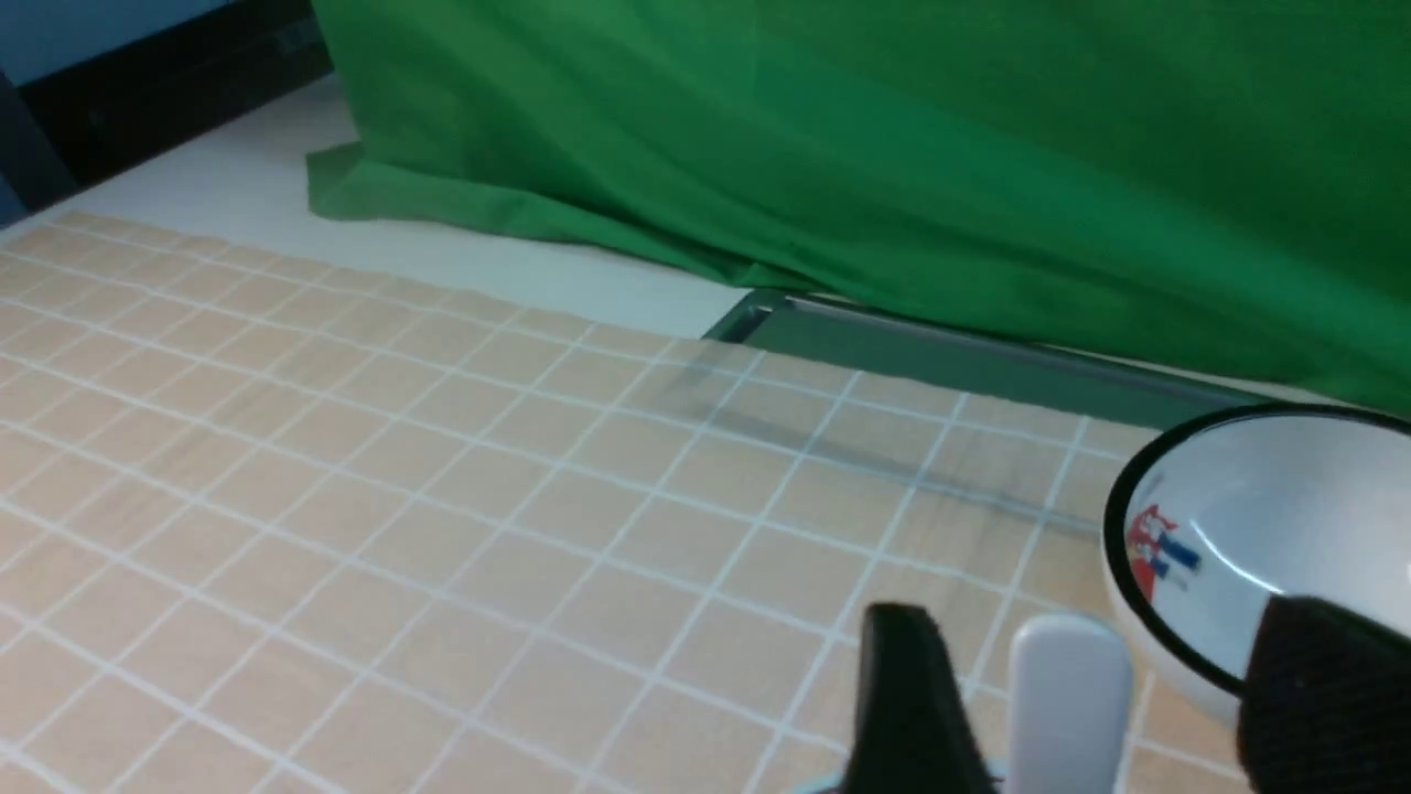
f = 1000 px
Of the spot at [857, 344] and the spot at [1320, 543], the spot at [857, 344] is lower.
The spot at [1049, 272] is 3.2 centimeters above the table.
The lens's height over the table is 27.1 centimeters.
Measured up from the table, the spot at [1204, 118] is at 10.1 centimeters.
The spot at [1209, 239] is 5.6 centimeters above the table.
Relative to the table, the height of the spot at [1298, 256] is 5.3 centimeters.
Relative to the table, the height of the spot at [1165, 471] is 5.0 centimeters.
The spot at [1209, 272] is 4.5 centimeters above the table.
